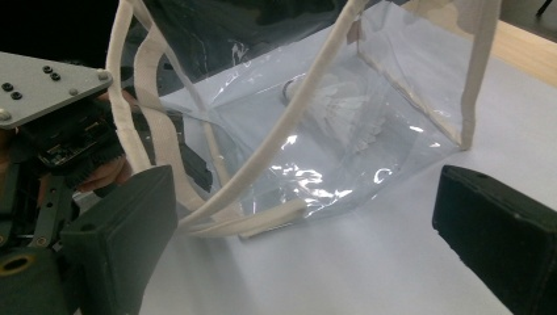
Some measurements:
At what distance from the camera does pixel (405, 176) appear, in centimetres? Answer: Around 28.1 centimetres
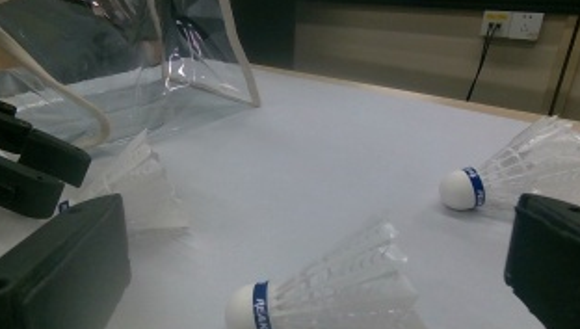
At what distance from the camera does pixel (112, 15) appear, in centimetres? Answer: Around 32.3 centimetres
